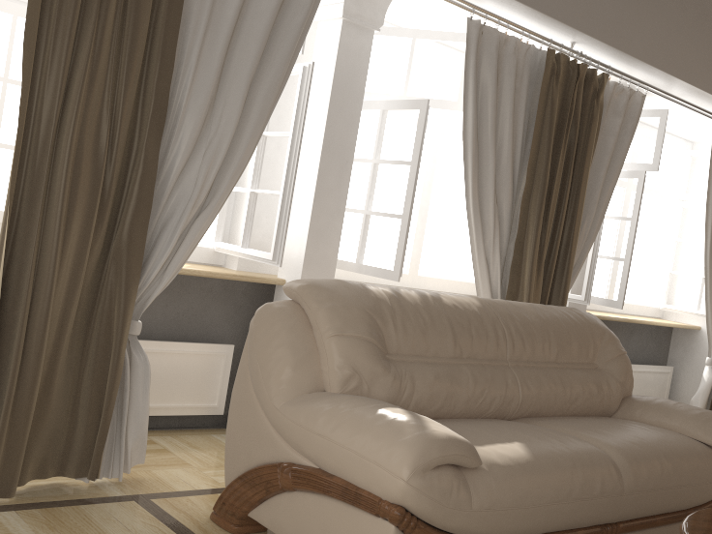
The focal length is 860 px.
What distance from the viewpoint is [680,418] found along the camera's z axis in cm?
361

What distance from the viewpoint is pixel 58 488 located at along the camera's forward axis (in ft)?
10.3

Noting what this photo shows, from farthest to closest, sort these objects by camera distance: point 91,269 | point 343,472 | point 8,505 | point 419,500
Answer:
1. point 91,269
2. point 8,505
3. point 343,472
4. point 419,500

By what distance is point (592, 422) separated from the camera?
345 cm

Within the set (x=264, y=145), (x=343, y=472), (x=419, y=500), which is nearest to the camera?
(x=419, y=500)

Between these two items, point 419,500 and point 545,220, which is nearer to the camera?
point 419,500

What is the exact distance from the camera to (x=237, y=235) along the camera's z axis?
14.4ft

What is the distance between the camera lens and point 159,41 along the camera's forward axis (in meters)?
3.12

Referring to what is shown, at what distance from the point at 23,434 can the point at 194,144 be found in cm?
121

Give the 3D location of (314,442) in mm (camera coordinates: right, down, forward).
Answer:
(-125, 537, 2636)

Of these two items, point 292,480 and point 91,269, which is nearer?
point 292,480

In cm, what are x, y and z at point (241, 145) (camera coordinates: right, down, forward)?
(-46, -48, 346)

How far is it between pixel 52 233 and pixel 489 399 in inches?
66.0

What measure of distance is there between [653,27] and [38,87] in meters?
3.39

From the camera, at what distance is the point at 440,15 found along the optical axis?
4.56m

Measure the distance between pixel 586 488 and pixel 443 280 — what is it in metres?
2.68

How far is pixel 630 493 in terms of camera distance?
9.79 ft

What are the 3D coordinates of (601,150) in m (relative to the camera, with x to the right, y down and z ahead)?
(1.43, -0.68, 4.92)

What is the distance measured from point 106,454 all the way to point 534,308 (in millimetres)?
1866

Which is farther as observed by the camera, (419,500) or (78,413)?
(78,413)

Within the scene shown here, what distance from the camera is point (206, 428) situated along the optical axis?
4313 mm

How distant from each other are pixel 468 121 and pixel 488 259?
74 cm

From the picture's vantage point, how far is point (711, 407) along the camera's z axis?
603 cm
